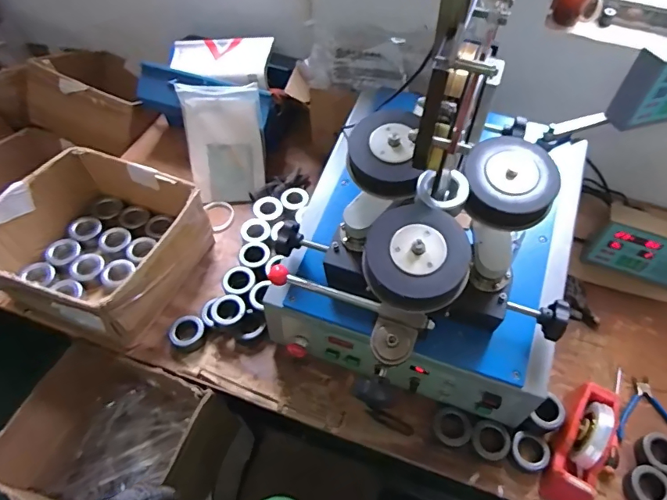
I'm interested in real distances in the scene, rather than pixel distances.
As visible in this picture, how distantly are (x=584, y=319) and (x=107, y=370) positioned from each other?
1.030m

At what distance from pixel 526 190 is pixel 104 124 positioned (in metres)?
1.115

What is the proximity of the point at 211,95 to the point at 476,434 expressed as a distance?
92.0 cm

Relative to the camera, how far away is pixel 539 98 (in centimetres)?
103.2

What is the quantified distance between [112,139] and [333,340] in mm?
891

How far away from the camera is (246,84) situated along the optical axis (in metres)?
1.054

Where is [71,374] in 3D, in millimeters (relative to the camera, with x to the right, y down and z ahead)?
(-519, 249, 926)

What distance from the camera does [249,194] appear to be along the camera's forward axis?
3.700 feet

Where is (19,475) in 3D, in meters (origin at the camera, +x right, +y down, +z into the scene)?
(-0.600, 0.432, 0.895)

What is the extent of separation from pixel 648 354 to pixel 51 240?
4.224 feet

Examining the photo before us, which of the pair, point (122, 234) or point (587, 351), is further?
point (122, 234)

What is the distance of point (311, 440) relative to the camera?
133.7 centimetres

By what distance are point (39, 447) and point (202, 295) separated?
42.3 cm

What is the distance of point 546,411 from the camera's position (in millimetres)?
786

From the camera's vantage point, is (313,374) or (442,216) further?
(313,374)

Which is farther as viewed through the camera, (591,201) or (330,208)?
(591,201)

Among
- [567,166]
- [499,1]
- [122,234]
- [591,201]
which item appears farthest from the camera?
[591,201]

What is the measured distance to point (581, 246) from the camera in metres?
1.062

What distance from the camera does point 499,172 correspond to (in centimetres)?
62.1

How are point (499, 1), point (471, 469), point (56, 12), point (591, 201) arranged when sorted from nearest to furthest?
point (499, 1) → point (471, 469) → point (591, 201) → point (56, 12)

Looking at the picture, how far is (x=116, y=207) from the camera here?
3.601 feet

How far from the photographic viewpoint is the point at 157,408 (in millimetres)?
1069

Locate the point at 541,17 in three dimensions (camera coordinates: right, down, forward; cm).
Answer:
(44.4, -49.5, 93.8)
